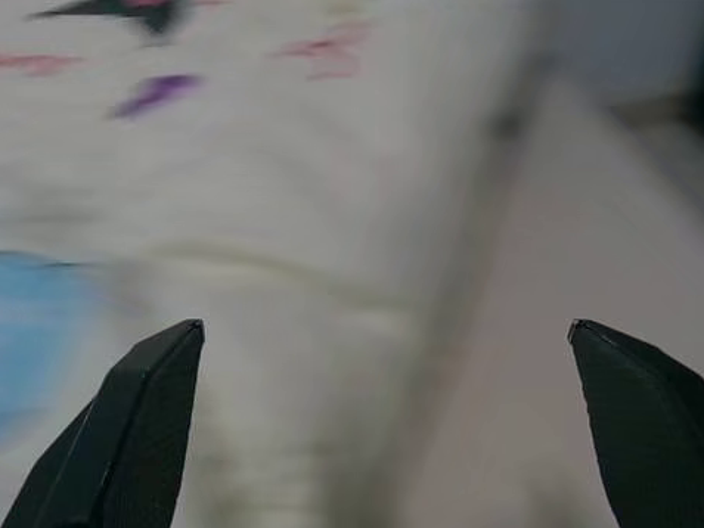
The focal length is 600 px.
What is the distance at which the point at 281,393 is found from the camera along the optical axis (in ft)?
0.77

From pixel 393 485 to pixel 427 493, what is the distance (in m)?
0.02

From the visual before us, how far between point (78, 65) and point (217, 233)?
0.41 m

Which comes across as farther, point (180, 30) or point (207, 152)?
point (180, 30)

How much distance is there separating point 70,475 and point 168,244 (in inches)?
8.56

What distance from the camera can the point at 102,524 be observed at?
67 millimetres

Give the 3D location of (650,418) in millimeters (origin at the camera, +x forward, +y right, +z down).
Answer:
(88, 43, 22)

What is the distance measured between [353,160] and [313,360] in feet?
0.38

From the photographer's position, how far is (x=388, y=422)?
0.876ft

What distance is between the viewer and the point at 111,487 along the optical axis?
6.9 centimetres

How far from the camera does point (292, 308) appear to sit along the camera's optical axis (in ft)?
0.86

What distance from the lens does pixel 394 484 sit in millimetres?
275

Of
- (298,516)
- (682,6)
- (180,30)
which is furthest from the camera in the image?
(682,6)

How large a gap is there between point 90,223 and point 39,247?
3.7cm

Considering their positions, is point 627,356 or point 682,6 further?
point 682,6

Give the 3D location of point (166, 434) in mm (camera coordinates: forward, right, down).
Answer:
(89, -28, 26)

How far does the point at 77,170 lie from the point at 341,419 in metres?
0.19

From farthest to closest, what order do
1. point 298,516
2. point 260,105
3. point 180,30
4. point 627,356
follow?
point 180,30 → point 260,105 → point 298,516 → point 627,356

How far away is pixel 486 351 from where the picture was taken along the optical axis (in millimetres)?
325

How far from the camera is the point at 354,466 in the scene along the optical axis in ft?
0.80

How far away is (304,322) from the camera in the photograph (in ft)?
0.85

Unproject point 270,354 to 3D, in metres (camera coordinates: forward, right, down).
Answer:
(0.246, -0.034, 0.037)

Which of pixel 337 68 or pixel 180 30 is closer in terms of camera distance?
pixel 337 68
